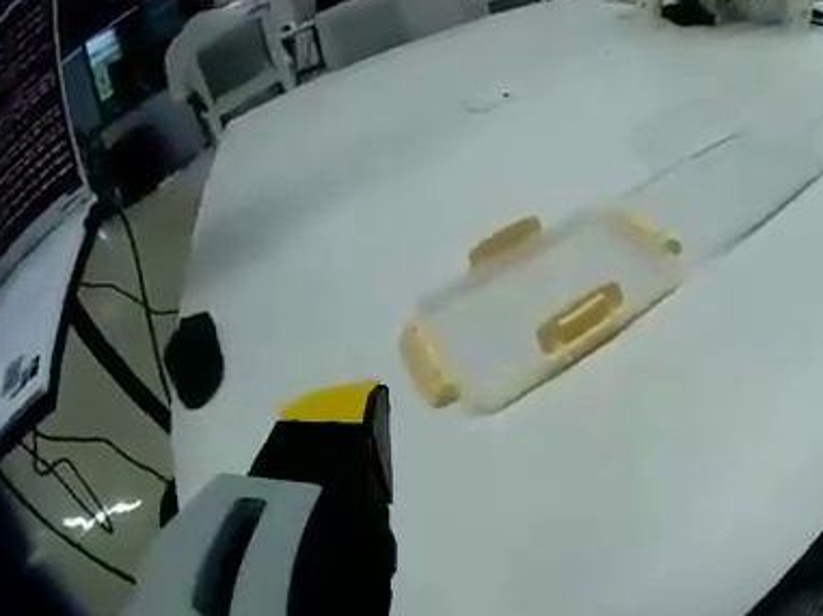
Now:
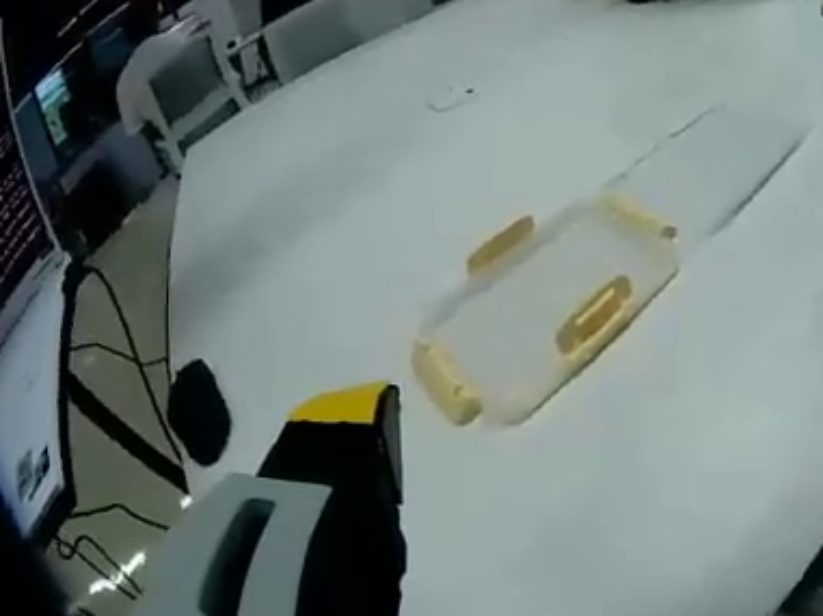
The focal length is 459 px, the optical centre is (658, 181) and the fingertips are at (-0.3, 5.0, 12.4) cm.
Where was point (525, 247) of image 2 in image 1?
[529, 248]
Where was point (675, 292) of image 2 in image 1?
[673, 305]
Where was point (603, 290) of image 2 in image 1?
[591, 295]
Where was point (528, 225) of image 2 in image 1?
[533, 226]
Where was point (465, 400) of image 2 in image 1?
[444, 385]
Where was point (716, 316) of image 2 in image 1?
[708, 334]
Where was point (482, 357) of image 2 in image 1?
[469, 348]
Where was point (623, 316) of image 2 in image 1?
[613, 322]
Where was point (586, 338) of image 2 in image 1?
[570, 339]
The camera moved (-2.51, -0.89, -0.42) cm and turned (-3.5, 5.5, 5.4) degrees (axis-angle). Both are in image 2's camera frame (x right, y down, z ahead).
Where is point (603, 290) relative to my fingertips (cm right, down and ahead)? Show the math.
In image 1: (591, 295)
Lens distortion: small
Corrected for the turn = (591, 295) rotated by (3.5, -5.5, -5.4) degrees = (556, 275)
Shift in x = 556 - 603 = -47 px
Pixels from centre = 556 - 658 = -102 px
Depth = (focal length · move right - pixels from centre · move ahead) / shift = (459 · (-2.51) - (-102) · (-0.42)) / (-47) = (-1152.09 - 42.84) / (-47) = -1194.93 / (-47) = 25.4 cm
Right of the camera ≈ -3.1 cm
Down from the camera ≈ 6.2 cm
From the fingertips = (right, down, depth) - fingertips = (-3.1, 6.2, 25.4) - (-0.3, 5.0, 12.4) = (-2.8, 1.2, 13.0) cm
Is that point where the fingertips would close? no
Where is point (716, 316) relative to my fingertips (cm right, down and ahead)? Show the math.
In image 1: (708, 334)
Lens distortion: small
Corrected for the turn = (708, 334) rotated by (3.5, -5.5, -5.4) degrees = (676, 299)
Shift in x = 676 - 716 = -40 px
Pixels from centre = 676 - 658 = 18 px
Depth = (focal length · move right - pixels from centre · move ahead) / shift = (459 · (-2.51) - 18 · (-0.42)) / (-40) = (-1152.09 - (-7.56)) / (-40) = -1144.53 / (-40) = 28.6 cm
Right of the camera ≈ 3.7 cm
Down from the camera ≈ 8.7 cm
From the fingertips = (right, down, depth) - fingertips = (3.7, 8.7, 28.6) - (-0.3, 5.0, 12.4) = (4.0, 3.7, 16.2) cm
Is that point where the fingertips would close? no
